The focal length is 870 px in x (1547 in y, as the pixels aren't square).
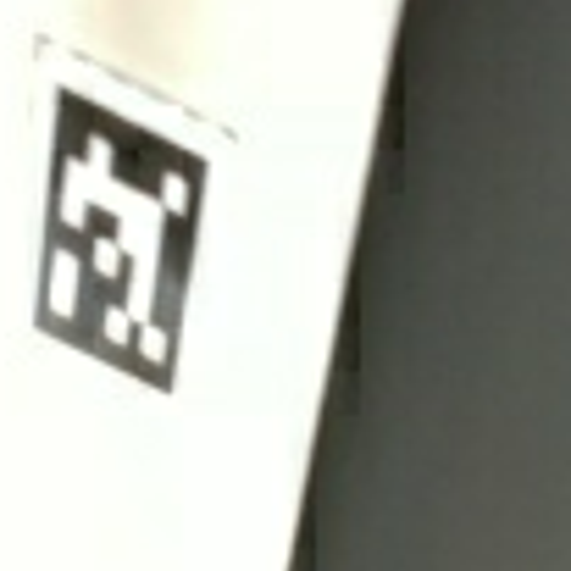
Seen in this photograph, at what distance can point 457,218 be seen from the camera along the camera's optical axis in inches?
5.76

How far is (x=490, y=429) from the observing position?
0.154 meters

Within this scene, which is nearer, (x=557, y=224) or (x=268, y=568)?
(x=268, y=568)

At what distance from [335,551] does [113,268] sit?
0.204 ft

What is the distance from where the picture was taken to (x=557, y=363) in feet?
0.499

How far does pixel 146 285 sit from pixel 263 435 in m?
0.020

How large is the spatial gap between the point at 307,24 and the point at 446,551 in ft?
0.240

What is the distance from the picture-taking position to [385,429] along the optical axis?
0.505ft

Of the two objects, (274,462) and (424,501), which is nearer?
(274,462)

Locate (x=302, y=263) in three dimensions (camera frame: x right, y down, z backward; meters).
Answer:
(0.002, -0.002, -0.114)

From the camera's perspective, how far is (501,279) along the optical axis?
0.149 metres

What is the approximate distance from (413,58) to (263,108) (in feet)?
0.128

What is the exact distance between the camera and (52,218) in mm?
112

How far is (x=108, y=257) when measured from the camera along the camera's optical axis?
11.3 centimetres

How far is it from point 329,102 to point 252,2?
0.012m

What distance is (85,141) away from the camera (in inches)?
4.32

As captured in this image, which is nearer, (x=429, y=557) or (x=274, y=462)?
(x=274, y=462)

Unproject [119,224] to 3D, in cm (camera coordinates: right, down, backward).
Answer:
(-2.2, -0.4, -11.2)

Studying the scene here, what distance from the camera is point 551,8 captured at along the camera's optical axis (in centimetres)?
13.9

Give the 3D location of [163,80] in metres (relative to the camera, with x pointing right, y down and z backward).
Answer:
(-0.015, -0.014, -0.108)
